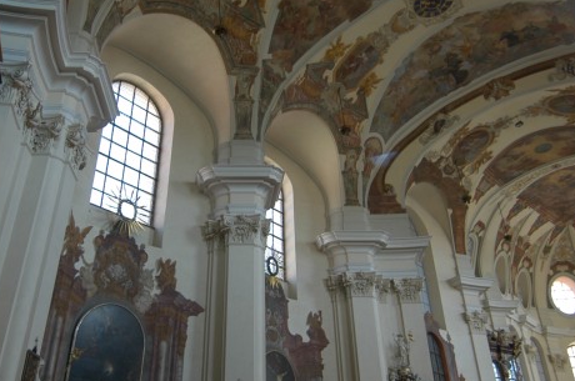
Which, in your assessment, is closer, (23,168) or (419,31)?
(23,168)

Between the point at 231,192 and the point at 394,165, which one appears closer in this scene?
the point at 231,192

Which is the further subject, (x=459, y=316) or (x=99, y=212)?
(x=459, y=316)

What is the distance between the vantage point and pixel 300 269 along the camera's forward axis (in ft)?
43.1

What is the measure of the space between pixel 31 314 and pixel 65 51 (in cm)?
357

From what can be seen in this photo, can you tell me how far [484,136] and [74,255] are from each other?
13.0 m

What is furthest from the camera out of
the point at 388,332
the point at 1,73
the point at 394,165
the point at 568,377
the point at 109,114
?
the point at 568,377

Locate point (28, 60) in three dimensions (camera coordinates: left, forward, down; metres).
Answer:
(3.22, 6.59, -1.61)

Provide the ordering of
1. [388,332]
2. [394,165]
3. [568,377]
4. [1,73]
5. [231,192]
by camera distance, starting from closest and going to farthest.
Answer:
[1,73] < [231,192] < [388,332] < [394,165] < [568,377]

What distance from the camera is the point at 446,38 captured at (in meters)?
14.2

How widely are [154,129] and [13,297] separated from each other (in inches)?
234

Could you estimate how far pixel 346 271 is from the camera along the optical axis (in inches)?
519

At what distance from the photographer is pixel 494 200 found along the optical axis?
19.4 m

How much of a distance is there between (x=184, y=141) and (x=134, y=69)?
1.81 metres

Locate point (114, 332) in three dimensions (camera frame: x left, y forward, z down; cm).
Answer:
(276, 851, 227)

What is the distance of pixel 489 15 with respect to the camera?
13798mm

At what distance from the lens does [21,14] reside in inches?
259

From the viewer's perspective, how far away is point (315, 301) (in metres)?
13.0

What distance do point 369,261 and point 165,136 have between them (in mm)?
5661

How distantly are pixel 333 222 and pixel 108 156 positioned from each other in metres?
6.17

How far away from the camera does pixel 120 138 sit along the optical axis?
10.5 metres

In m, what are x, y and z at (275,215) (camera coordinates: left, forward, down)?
(0.32, 13.63, 0.62)

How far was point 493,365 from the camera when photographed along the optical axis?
53.5 ft
